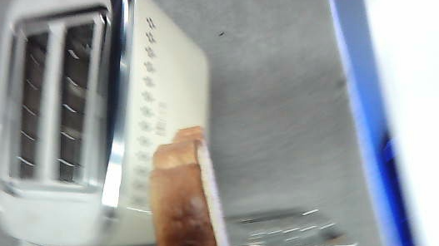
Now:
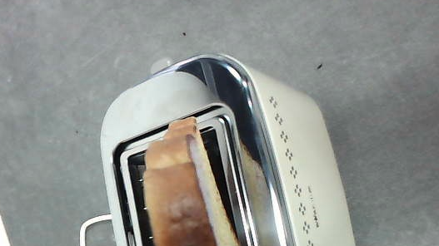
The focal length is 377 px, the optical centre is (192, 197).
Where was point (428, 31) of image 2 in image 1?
[301, 29]
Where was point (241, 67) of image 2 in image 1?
out of view
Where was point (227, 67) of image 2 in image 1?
out of view
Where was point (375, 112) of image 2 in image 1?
[247, 82]
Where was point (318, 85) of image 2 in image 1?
[216, 48]
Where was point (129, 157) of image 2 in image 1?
[28, 35]
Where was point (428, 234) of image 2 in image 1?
[253, 185]
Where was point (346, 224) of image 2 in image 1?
hidden
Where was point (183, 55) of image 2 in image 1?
out of view
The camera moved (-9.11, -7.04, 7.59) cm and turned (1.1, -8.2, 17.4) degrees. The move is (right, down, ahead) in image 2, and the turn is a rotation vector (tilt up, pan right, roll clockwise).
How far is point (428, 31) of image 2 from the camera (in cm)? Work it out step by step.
Same point in image 1: (301, 29)
Lens distortion: small
With the camera's turn undone = (301, 29) rotated by (-1.1, 8.2, -17.4) degrees = (303, -3)
Shift in x = 303 − 428 = -125 px
Pixels from centre = 303 − 192 = 111 px
Depth = (focal length × move right − pixels from centre × move ahead) / shift = (377 × (-9.11) − 111 × 7.59) / (-125) = (-3434.47 − 842.49) / (-125) = -4276.96 / (-125) = 34.2 cm
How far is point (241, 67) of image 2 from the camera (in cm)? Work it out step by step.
Same point in image 1: out of view, so can't triangulate
Depth ≈ 25.7 cm
